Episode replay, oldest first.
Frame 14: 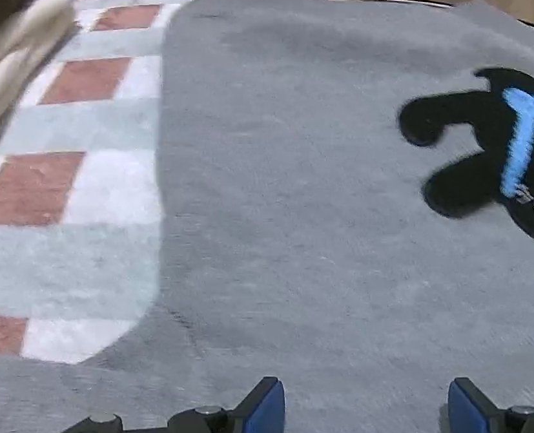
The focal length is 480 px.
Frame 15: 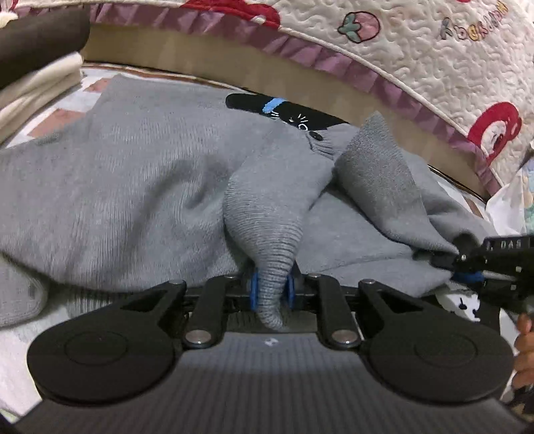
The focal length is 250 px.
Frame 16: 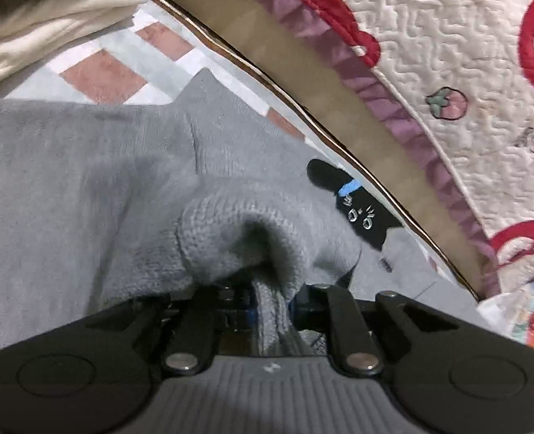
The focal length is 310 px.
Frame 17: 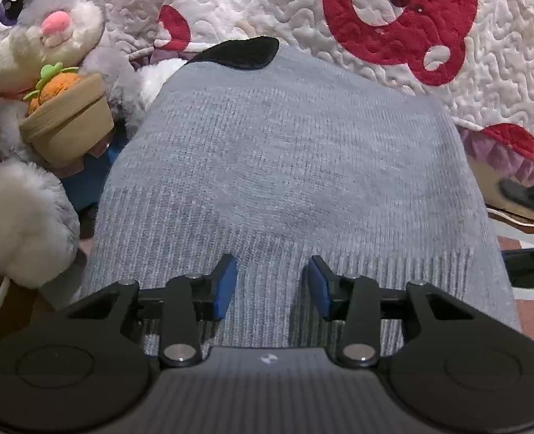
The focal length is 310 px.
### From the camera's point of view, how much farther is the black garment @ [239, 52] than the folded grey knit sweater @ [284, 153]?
5.5 cm

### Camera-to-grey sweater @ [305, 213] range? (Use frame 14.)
27.5 cm

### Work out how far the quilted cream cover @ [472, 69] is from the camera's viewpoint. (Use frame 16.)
37.8 cm

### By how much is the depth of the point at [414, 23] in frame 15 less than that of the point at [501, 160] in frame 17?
7.3 cm

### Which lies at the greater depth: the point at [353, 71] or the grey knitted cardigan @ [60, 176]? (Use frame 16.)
the point at [353, 71]

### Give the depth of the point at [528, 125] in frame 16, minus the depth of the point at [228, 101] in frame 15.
9.7 cm

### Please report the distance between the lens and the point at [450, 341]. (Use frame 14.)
21.7 cm

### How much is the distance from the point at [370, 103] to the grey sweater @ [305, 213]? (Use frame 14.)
12.5 cm

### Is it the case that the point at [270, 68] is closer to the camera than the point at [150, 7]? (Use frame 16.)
no

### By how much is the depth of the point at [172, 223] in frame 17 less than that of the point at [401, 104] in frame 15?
28.2 cm

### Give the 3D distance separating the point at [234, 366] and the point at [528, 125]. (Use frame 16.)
63.7 cm

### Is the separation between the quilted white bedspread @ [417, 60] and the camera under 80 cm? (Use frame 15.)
yes

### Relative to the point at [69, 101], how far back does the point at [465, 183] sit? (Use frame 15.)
28.3 cm

